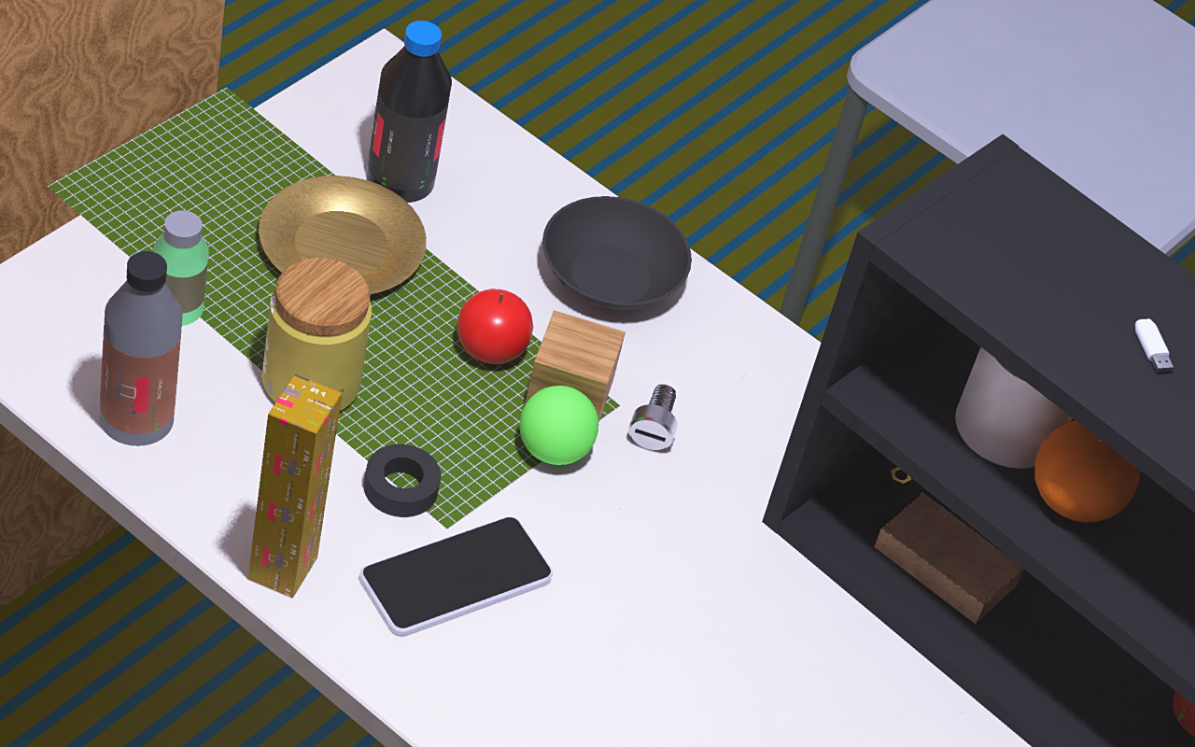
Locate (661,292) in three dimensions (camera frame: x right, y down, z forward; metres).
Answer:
(0.055, -0.069, 2.430)

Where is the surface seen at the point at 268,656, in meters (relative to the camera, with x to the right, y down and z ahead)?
(-0.370, 0.318, 3.180)

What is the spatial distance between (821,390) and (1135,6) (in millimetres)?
1480

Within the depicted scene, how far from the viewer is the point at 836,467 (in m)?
2.30

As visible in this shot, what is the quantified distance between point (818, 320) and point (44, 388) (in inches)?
62.72

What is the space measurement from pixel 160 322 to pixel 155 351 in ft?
0.09

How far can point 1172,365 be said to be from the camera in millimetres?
2003

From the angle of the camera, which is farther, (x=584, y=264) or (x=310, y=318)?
(x=584, y=264)

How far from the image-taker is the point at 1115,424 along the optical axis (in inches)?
77.37

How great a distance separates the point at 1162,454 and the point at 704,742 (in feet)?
1.39

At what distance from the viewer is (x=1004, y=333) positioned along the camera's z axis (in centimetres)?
200.7

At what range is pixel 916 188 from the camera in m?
3.88

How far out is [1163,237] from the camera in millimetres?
3206

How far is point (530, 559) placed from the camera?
2.22 metres

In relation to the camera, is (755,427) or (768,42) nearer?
(755,427)

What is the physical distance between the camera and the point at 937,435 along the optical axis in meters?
2.15

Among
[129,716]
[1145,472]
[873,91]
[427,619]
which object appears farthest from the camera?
[873,91]

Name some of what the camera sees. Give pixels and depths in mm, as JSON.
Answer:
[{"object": "bottle", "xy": [411, 116], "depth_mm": 2397}]
